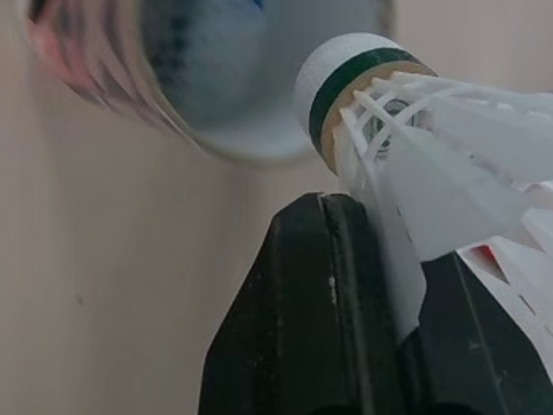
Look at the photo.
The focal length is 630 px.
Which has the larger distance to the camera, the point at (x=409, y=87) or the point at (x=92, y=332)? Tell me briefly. That's the point at (x=92, y=332).
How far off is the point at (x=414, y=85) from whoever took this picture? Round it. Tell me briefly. It's about 9 cm away.
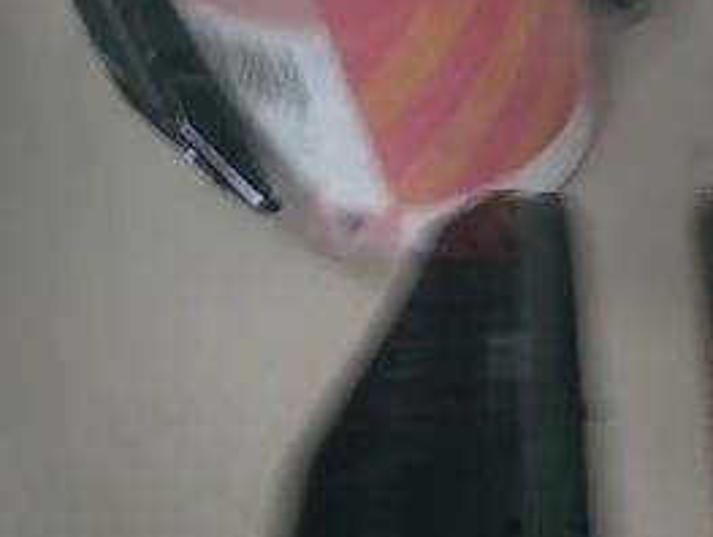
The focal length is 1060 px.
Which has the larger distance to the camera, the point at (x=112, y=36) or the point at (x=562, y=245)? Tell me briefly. That's the point at (x=112, y=36).
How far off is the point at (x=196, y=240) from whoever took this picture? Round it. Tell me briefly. It's about 19 cm away.
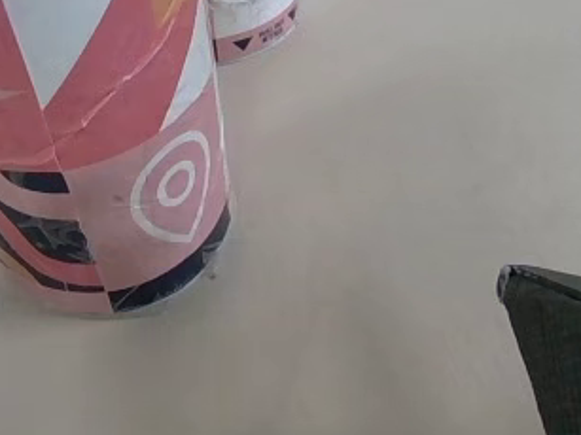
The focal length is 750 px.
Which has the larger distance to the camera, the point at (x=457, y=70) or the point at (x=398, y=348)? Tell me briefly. That's the point at (x=457, y=70).
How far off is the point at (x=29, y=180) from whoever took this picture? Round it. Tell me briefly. It's about 14 cm away.
